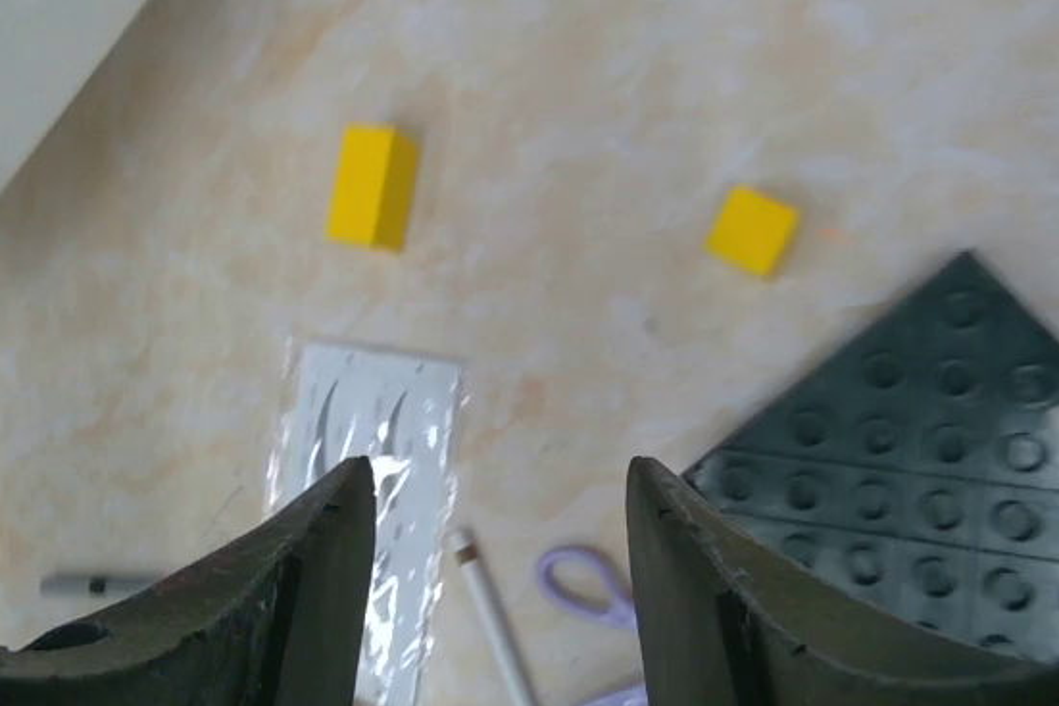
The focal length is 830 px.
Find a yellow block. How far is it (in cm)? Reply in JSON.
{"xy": [377, 151], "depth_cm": 34.5}
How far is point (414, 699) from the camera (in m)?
0.355
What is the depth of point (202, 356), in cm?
40.6
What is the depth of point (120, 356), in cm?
42.5
